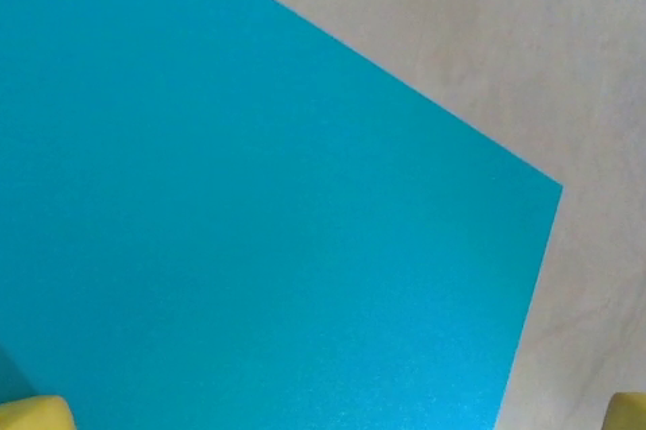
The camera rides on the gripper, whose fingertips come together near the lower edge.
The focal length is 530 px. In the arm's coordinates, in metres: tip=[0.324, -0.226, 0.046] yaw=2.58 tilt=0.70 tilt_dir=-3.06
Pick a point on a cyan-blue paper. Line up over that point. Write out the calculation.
Cyan-blue paper: pixel (190, 223)
Where the gripper would land: (264, 380)
Error right in the image ≈ -0.016 m
Error up in the image ≈ 0.035 m
Image right, in the arm's axes = (cos(yaw), sin(yaw)) = (cos(2.58), sin(2.58)) = (-0.846, 0.533)
Image up, in the arm's axes = (-sin(yaw), cos(yaw)) = (-0.533, -0.846)
Move = error right × image right + error up × image up = -0.016 × (-0.846, 0.533) + 0.035 × (-0.533, -0.846) = (-0.005, -0.038) m
Target = tip + move = (0.324, -0.226) + (-0.005, -0.038) = (0.319, -0.264) m
Distance to move = √((-0.005)² + (-0.038)²) = 0.038 m
Lined up before moving (within 0.02 m)? 0.038 ≥ 0.02, so no
